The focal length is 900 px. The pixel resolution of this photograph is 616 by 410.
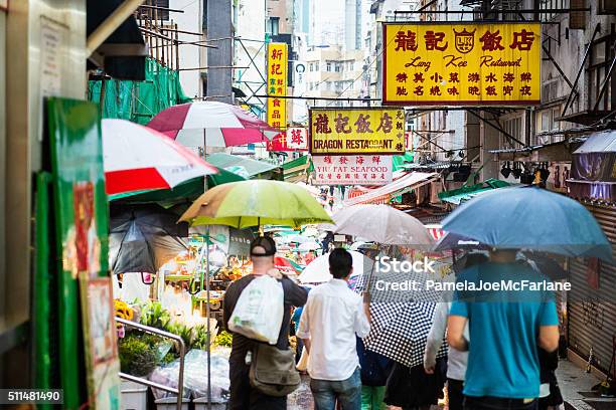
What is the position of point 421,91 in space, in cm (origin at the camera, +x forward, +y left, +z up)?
(1497, -187, 187)

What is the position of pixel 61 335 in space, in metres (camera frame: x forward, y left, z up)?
(4.05, 1.10, -0.58)

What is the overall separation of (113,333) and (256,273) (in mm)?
2954

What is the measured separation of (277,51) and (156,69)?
20.2m

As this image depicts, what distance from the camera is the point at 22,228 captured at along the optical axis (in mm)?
4086

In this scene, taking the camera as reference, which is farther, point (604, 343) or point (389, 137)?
point (389, 137)

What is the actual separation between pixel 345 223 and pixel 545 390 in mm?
3969

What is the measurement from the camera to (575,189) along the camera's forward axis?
38.5ft

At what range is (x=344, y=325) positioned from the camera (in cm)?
750

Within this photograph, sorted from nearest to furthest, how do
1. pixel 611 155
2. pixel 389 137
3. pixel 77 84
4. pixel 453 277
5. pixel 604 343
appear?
pixel 77 84
pixel 453 277
pixel 611 155
pixel 604 343
pixel 389 137

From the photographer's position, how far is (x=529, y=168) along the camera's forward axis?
59.9 feet

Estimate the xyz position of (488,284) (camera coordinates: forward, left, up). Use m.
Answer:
(5.57, -1.11, -0.49)

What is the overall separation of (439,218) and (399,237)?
1138 centimetres

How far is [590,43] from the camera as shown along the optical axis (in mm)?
14086

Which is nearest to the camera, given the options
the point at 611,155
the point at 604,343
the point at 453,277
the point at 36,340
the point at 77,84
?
the point at 36,340

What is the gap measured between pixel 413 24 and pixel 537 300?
390 inches

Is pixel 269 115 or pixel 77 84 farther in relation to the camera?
pixel 269 115

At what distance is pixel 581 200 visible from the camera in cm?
1503

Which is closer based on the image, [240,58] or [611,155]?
[611,155]

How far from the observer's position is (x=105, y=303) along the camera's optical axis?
460cm

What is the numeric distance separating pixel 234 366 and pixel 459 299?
9.39ft

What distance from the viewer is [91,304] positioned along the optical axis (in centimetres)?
434

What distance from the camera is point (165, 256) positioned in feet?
32.4
